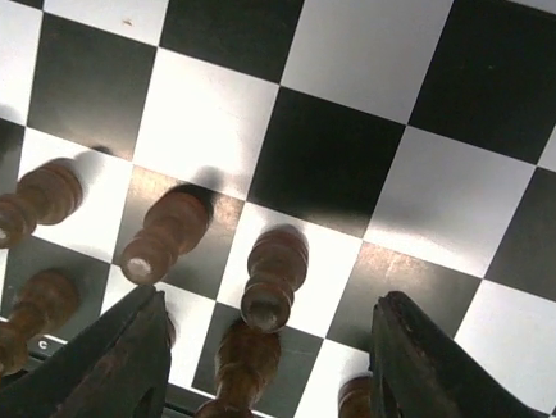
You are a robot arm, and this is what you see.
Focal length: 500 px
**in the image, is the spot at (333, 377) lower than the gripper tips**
yes

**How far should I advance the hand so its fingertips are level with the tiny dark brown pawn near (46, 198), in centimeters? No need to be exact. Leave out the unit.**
4

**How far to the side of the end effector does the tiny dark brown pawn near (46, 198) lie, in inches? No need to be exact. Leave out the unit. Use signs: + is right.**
-2

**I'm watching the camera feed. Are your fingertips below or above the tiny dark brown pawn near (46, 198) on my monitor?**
below

